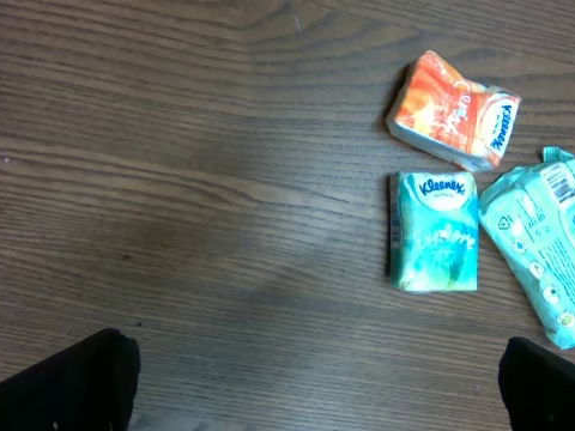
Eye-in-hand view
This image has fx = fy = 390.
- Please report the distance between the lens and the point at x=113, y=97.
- About 25.6 cm
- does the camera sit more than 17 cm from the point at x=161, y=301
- Yep
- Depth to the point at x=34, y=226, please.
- About 25.4 cm
